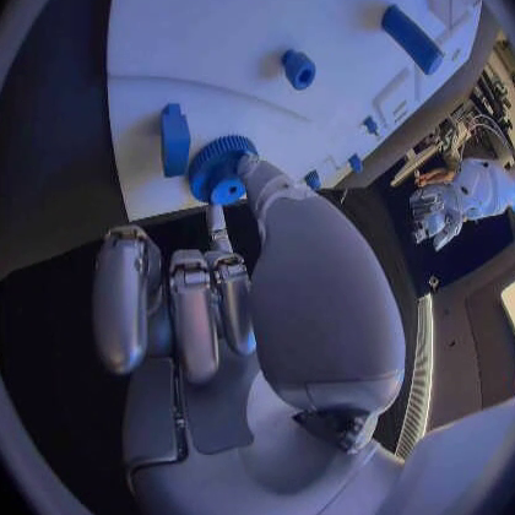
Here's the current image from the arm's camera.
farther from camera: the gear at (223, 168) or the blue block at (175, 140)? The gear
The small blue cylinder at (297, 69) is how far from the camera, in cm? 5.6 cm
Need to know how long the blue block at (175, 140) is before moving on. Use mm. 30 mm
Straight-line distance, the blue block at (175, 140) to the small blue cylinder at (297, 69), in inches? 2.3 in
